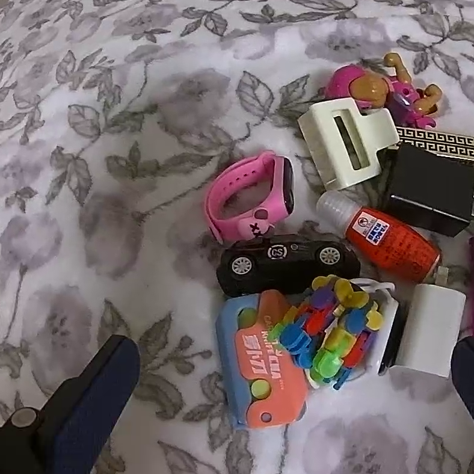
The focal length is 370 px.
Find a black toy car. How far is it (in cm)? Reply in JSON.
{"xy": [286, 262], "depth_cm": 18.3}
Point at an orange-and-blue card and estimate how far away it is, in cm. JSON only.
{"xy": [262, 367], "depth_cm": 17.5}
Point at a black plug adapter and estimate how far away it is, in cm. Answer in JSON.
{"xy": [430, 196], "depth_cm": 19.8}
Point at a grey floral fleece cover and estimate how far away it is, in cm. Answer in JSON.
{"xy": [115, 73], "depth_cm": 27.0}
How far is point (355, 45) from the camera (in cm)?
28.0
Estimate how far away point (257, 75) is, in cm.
26.9
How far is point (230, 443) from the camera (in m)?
0.18
